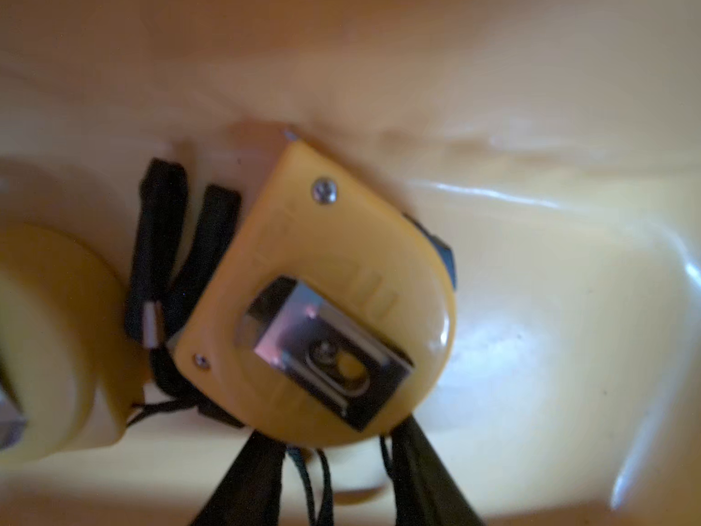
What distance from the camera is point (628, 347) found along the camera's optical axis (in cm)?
10.2

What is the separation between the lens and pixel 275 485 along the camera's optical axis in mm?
82

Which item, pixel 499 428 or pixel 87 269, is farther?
pixel 499 428

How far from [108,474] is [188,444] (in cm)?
3.2

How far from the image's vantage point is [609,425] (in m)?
0.11

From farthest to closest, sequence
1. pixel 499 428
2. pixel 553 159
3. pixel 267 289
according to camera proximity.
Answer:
1. pixel 499 428
2. pixel 553 159
3. pixel 267 289

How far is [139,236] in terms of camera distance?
0.231 feet

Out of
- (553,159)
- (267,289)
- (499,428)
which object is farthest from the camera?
(499,428)

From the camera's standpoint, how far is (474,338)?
9.7 cm

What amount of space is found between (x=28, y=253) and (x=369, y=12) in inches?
3.67

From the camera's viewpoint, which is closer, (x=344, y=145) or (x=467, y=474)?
(x=344, y=145)

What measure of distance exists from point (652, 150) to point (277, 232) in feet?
0.33

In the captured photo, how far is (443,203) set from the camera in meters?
0.09

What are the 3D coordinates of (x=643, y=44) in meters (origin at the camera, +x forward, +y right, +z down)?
(0.078, 0.071, -0.050)

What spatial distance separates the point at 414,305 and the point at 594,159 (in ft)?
0.21

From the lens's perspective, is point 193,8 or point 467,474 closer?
point 193,8

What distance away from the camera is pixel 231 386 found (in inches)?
2.62

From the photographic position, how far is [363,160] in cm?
8.0

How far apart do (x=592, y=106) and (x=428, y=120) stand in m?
0.04

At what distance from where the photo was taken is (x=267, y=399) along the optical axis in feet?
0.22

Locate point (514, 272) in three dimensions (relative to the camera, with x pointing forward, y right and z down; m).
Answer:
(0.092, 0.047, 0.002)

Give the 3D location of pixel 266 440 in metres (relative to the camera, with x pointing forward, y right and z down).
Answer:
(0.078, -0.022, 0.043)

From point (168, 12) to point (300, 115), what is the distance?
37mm
